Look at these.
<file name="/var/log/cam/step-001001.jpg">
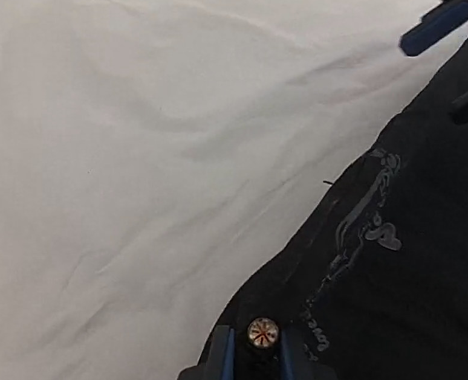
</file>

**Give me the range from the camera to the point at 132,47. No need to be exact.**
31 centimeters

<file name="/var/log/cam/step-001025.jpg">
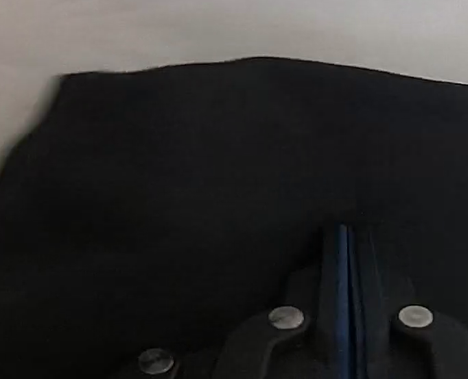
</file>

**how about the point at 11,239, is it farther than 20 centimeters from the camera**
no

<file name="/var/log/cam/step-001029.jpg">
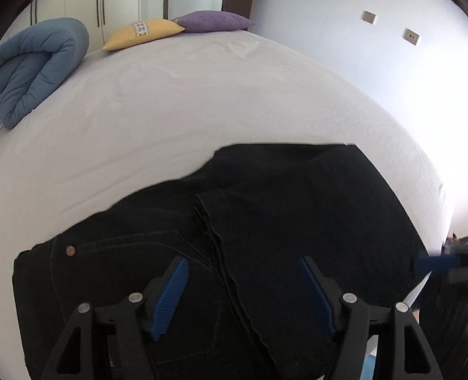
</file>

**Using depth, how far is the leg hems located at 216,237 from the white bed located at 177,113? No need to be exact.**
23 centimeters

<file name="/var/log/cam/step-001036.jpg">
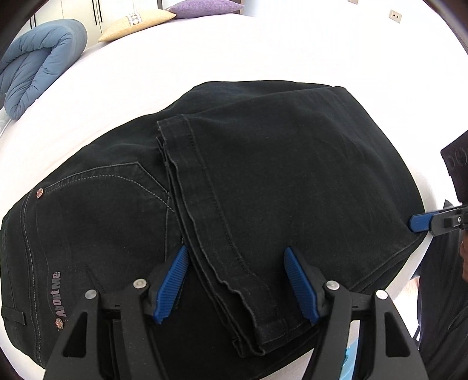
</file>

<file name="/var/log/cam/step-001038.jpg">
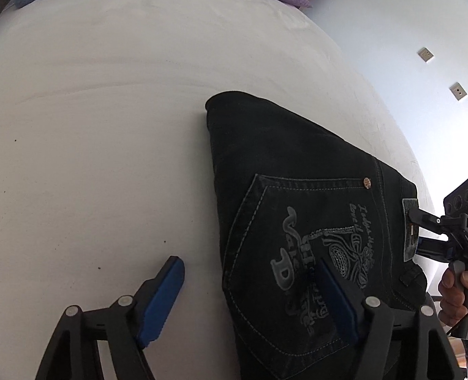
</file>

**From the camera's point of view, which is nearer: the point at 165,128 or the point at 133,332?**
the point at 133,332

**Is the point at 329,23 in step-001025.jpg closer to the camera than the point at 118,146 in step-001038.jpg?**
no

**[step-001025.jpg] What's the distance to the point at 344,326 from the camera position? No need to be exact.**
8 centimeters

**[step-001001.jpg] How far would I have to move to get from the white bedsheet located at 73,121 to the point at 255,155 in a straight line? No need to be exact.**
15 centimeters

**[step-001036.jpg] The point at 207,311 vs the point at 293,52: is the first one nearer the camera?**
yes

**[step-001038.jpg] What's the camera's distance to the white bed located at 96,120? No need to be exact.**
13 centimeters

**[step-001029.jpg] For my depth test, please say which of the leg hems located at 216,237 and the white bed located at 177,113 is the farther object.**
the white bed

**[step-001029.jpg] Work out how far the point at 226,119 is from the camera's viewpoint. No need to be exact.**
30 centimeters

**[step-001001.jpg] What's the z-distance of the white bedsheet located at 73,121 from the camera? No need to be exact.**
27 centimeters

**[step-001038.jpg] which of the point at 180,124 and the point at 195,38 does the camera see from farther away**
the point at 195,38

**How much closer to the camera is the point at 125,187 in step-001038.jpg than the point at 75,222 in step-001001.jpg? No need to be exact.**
10 centimeters

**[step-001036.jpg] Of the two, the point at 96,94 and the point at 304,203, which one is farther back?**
the point at 96,94

